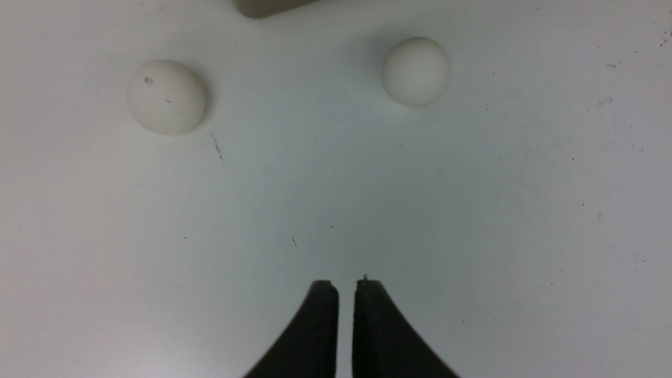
So is point (x=79, y=224) further from the camera than 40 centimetres, would you say?
A: Yes
B: No
B
So is point (x=623, y=125) further from the camera than 90 centimetres, would you say?
A: No
B: Yes
A
So is point (x=120, y=38) further from the camera than 57 centimetres, would you say?
A: No
B: Yes
A
So is point (x=305, y=137) further from the camera than 19 centimetres, would you say?
A: Yes
B: No
A
So is point (x=476, y=362) further from the camera than 10 centimetres, would you say?
A: No
B: Yes
B
